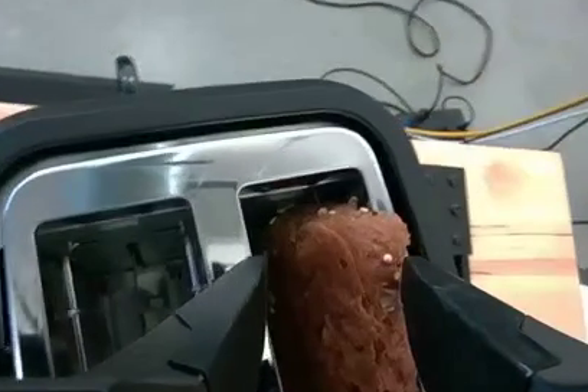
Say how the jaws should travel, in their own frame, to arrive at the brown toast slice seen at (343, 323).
Measured from the fingertips in the gripper frame, the brown toast slice seen at (343, 323) lies 1 millimeter left, 10 millimeters down and 2 millimeters back.
